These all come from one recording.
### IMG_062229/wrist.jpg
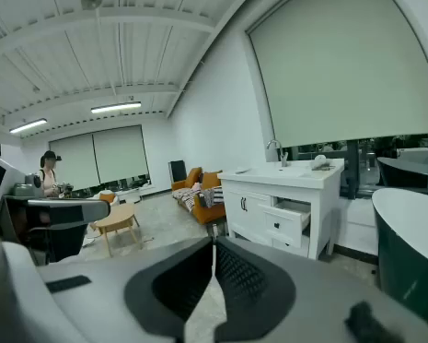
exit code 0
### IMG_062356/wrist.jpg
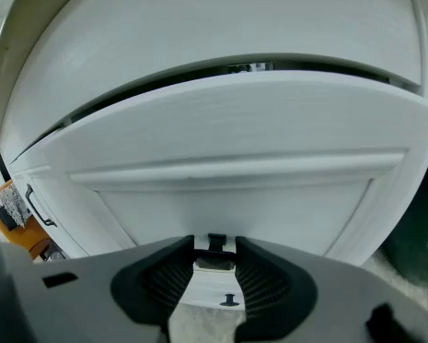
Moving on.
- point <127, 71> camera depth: 5 centimeters
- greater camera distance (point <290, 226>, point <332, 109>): point <290, 226>
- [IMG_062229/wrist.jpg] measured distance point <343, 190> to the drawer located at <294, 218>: 91 centimeters
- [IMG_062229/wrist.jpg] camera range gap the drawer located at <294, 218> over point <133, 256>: 58 centimeters
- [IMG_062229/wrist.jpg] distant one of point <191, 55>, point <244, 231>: point <191, 55>
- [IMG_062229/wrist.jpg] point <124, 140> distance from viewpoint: 434 centimeters
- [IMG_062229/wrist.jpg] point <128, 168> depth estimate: 444 centimeters
